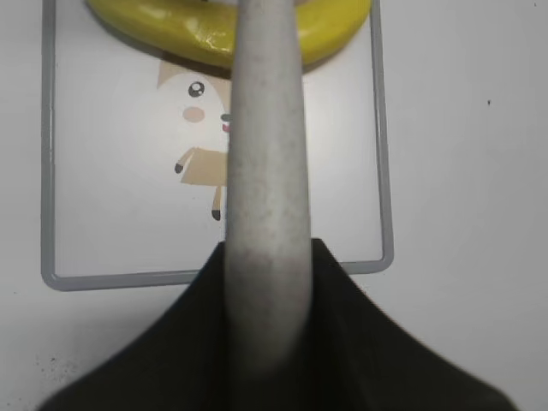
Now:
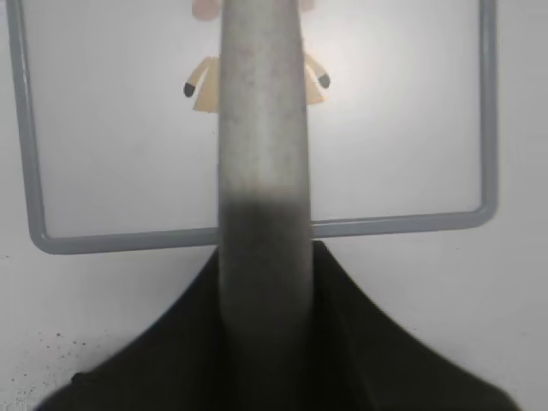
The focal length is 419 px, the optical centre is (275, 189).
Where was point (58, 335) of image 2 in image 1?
[53, 359]
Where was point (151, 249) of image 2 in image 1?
[138, 288]
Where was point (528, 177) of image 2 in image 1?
[411, 238]
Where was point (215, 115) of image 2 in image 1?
[196, 186]
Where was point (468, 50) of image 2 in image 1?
[370, 152]
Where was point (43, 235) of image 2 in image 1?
[52, 275]
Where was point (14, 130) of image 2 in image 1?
[35, 192]
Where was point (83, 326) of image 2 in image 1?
[75, 352]
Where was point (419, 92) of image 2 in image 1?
[339, 177]
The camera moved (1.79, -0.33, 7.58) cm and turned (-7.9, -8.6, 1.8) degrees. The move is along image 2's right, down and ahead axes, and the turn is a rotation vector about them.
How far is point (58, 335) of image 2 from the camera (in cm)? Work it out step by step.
Same point in image 1: (53, 359)
Lens distortion: small
With the camera's turn undone = (53, 359) rotated by (7.9, 8.6, -1.8) degrees = (140, 292)
Parallax in x = 140 - 58 = 82 px
Pixels from centre = 140 - 275 = -135 px
Depth = (focal length * move right - pixels from centre * move ahead) / parallax = (419 * 1.79 - (-135) * 7.58) / 82 = (750.01 - (-1023.3)) / 82 = 1773.31 / 82 = 21.6 cm
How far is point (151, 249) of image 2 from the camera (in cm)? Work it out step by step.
Same point in image 1: (138, 288)
Lens distortion: small
With the camera's turn undone = (138, 288) rotated by (7.9, 8.6, -1.8) degrees = (209, 229)
Parallax in x = 209 - 151 = 58 px
Pixels from centre = 209 - 275 = -66 px
Depth = (focal length * move right - pixels from centre * move ahead) / parallax = (419 * 1.79 - (-66) * 7.58) / 58 = (750.01 - (-500.28)) / 58 = 1250.29 / 58 = 21.6 cm
